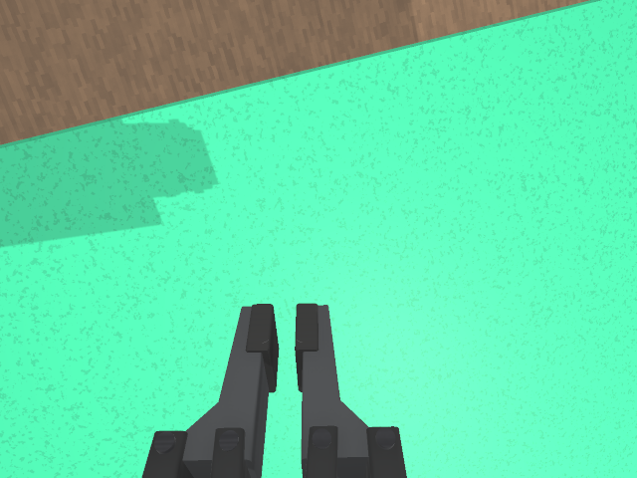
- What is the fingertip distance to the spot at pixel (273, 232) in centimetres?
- 9.9cm.
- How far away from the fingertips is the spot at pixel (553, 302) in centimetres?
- 22.2cm.
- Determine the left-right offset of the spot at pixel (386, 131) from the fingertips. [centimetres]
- 5.3cm right.
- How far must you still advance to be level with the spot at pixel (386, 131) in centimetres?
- 13.1cm.
